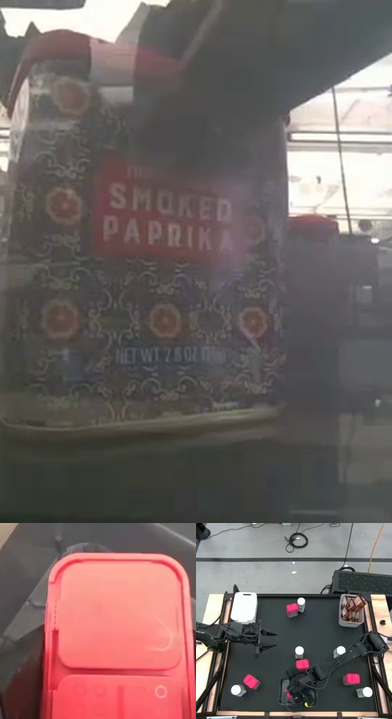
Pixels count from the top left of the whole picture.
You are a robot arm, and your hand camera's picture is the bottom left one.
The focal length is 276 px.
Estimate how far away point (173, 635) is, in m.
0.085
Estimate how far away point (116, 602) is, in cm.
8.9
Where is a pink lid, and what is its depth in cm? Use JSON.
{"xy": [62, 689], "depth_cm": 8.2}
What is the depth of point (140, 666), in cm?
8.3
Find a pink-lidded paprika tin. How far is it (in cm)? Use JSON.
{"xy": [118, 627], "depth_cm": 8.6}
